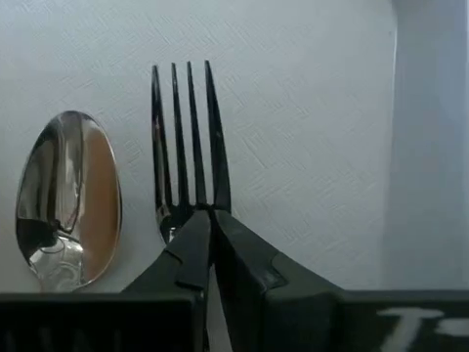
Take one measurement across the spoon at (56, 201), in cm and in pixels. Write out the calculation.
Physical span ≈ 3.8 cm
Endpoints: (18, 201), (120, 201)
Apparent span = 120 - 18 = 102 px
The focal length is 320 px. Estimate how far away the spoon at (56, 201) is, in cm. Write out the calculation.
Distance from the camera = focal length * physical span / apparent span = 320 * 3.8 / 102 = 11.9 cm
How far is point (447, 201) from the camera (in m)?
0.109
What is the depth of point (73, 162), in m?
0.120
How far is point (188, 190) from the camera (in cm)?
12.5
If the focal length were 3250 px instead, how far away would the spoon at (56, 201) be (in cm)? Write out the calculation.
Distance from the camera = focal length * physical span / apparent span = 3250 * 3.8 / 102 = 121.1 cm
